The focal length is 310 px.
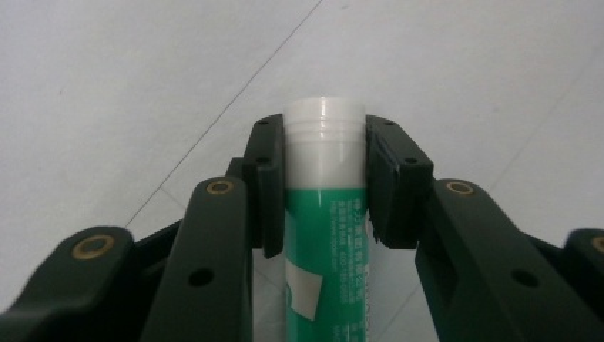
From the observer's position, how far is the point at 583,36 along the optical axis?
0.116 meters

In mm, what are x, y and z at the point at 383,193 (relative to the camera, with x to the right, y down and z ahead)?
(21, 6, 80)

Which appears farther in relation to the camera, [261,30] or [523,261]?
[261,30]

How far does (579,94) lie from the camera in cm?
11.5

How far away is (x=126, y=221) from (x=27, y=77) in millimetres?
66

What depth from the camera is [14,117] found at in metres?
0.113

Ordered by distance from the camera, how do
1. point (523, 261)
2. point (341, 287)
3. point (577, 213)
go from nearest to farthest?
point (523, 261) → point (341, 287) → point (577, 213)

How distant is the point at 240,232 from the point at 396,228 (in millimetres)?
42

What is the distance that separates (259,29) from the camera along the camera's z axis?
4.62 inches

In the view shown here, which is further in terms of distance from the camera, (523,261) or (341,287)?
(341,287)

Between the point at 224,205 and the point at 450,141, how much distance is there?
86 millimetres

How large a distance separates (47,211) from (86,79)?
5.0cm

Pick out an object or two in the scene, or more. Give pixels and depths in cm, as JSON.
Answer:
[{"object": "green-and-white tube", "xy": [325, 235], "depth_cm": 7.8}]

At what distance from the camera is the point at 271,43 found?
117mm

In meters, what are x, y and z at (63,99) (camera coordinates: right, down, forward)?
(-0.089, -0.027, 0.114)

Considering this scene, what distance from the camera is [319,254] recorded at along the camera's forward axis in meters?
0.077

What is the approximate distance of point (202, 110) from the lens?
0.114 m

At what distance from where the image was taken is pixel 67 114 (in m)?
0.114
